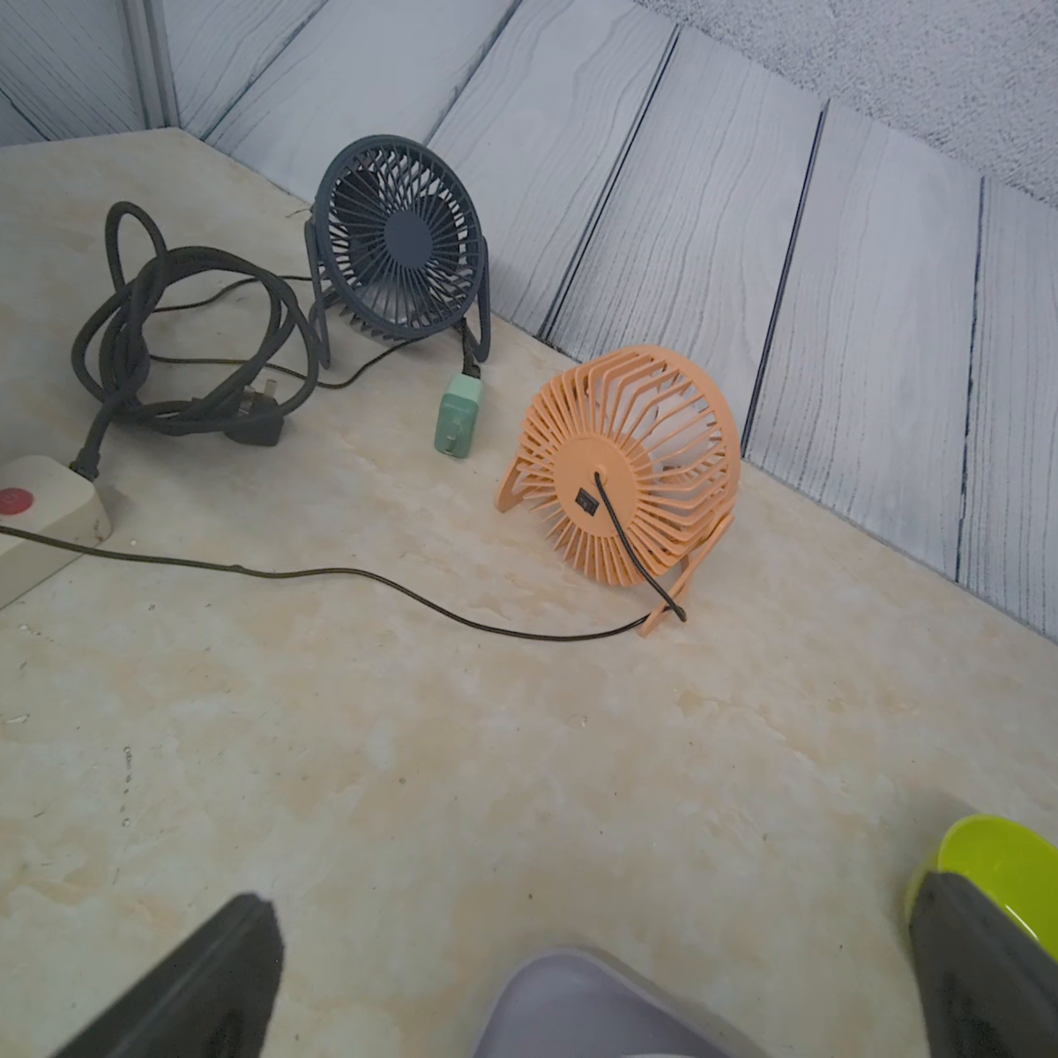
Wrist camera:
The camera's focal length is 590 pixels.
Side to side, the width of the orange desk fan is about 5.4 inches.
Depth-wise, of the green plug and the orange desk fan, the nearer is the orange desk fan.
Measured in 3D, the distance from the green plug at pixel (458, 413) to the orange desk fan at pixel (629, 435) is 5.6 inches.
